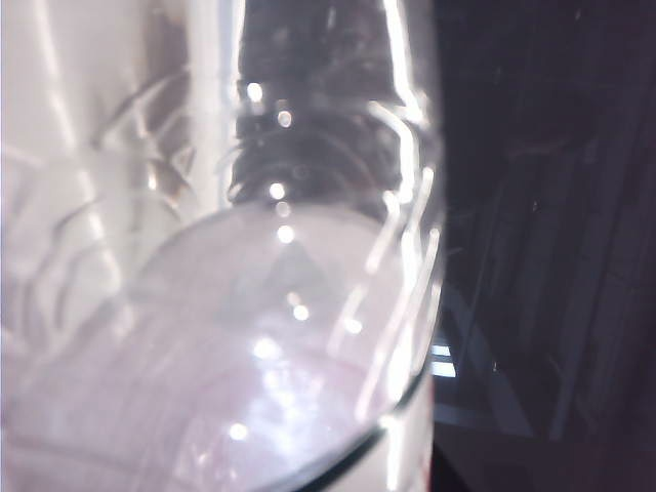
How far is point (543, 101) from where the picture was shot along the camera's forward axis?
39.6cm

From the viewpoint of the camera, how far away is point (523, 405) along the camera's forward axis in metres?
0.45

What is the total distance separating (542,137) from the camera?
403 mm

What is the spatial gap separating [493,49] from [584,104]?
0.09 m

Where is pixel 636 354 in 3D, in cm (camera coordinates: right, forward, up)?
(28.2, 43.7, -10.2)

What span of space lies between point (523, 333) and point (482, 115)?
0.674 feet

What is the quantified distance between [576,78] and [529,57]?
43mm

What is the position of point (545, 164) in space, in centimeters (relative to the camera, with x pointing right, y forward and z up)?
(18.5, 40.8, 7.0)

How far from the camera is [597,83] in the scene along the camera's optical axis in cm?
39.2

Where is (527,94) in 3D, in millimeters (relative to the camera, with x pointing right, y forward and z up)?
(163, 395, 126)

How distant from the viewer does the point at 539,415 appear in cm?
45.6

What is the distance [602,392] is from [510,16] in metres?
0.35

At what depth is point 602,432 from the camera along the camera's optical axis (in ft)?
1.49

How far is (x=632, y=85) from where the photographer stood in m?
0.39

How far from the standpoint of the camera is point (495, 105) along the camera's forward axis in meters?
0.40

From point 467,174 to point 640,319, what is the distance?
20.9 centimetres

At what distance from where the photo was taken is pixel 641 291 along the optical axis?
42.6cm

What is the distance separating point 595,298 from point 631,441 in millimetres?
152
